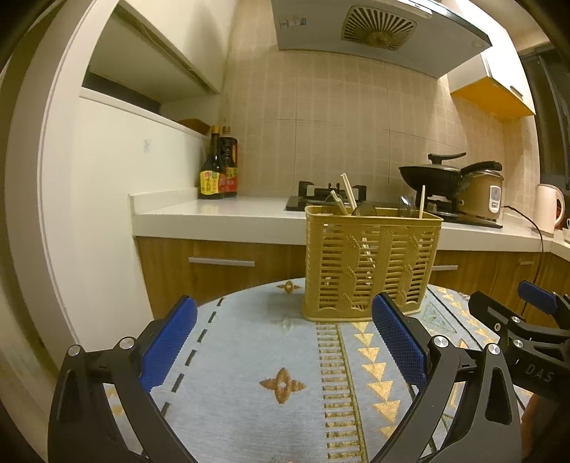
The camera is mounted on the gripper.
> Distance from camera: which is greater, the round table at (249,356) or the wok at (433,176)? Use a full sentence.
Comparing the round table at (249,356) with the wok at (433,176), the object at greater depth is the wok.
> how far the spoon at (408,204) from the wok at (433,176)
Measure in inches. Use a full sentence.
The estimated distance from the wok at (433,176) to the spoon at (408,204) is 18.5 in.
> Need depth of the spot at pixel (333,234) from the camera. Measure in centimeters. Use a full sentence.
The distance from the camera to the spot at pixel (333,234) is 24.8 cm.
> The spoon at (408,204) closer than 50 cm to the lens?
Yes.
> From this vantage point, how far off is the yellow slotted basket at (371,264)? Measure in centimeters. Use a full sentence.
The yellow slotted basket at (371,264) is at a depth of 25.5 cm.
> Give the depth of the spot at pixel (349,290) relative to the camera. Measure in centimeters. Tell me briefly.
The depth of the spot at pixel (349,290) is 26.7 cm.
